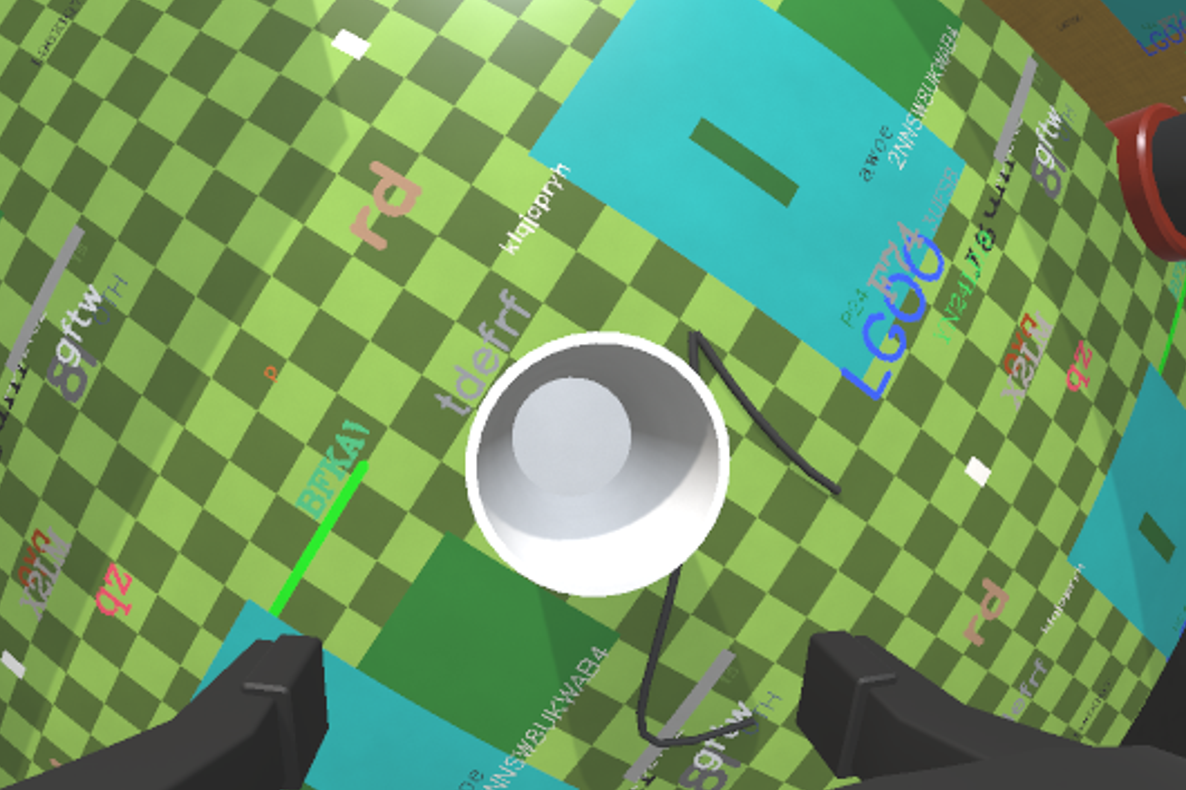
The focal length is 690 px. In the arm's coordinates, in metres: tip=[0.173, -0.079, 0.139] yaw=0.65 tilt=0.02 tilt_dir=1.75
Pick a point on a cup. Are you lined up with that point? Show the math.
Cup: pixel (598, 464)
Spot straight below the gripper: (528, 497)
Offset right in the image: about 0.027 m
Offset up in the image: about 0.009 m
Image right, in the arm's axes = (cos(yaw), sin(yaw)) = (cos(0.65), sin(0.65)) = (0.796, 0.605)
Image up, in the arm's axes = (-sin(yaw), cos(yaw)) = (-0.605, 0.796)
Move = offset right * image right + offset up * image up = 0.027 * (0.796, 0.605) + 0.009 * (-0.605, 0.796) = (0.016, 0.023) m
Target = tip + move = (0.173, -0.079) + (0.016, 0.023) = (0.189, -0.056) m
Distance to move = sqrt(0.016^2 + 0.023^2) = 0.028 m
Lined up (within 0.02 m)? 0.028 >= 0.02, so no
